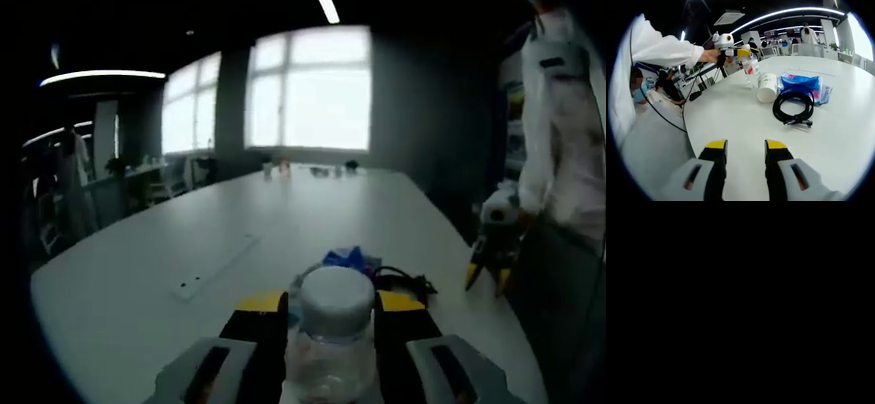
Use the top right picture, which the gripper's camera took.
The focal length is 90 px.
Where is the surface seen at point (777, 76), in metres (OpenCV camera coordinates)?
(0.159, -0.125, 0.397)

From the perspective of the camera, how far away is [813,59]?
1.802ft

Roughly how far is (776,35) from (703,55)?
3.54 meters

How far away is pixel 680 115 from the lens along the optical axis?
331 mm

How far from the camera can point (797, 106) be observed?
198 millimetres

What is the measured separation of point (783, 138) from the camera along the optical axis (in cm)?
14.4

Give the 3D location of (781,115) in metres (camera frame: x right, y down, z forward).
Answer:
(0.080, 0.031, 0.180)

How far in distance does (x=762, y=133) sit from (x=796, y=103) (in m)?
0.12

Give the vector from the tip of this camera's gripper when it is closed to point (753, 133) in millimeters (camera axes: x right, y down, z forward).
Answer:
(6, 10, 49)

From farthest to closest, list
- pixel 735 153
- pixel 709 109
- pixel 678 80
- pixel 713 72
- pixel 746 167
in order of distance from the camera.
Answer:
pixel 678 80 > pixel 713 72 > pixel 709 109 > pixel 735 153 > pixel 746 167

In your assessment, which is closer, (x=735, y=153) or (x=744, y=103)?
(x=735, y=153)

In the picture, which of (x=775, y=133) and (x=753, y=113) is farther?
(x=753, y=113)

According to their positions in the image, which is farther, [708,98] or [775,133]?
[708,98]

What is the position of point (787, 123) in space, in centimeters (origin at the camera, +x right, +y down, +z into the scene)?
(8.1, 4.2, 15.0)

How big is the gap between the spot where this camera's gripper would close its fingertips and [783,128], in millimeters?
76

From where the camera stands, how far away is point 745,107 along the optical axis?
266 mm

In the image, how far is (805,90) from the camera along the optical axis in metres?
0.20

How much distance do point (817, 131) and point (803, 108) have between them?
0.245 ft

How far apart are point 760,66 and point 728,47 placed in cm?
41.2

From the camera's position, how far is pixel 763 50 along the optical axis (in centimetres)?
249.9

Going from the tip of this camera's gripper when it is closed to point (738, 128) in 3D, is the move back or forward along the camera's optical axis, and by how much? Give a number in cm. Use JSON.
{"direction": "forward", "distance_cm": 7.1}

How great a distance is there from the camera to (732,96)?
1.174 ft

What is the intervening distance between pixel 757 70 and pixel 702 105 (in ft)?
0.94

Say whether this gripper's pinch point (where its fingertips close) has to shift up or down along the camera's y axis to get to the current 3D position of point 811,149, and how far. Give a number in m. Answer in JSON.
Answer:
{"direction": "down", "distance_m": 0.026}

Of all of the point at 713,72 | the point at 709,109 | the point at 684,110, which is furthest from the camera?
the point at 713,72

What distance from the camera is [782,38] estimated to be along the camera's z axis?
3706 mm

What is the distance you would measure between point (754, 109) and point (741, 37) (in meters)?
6.11
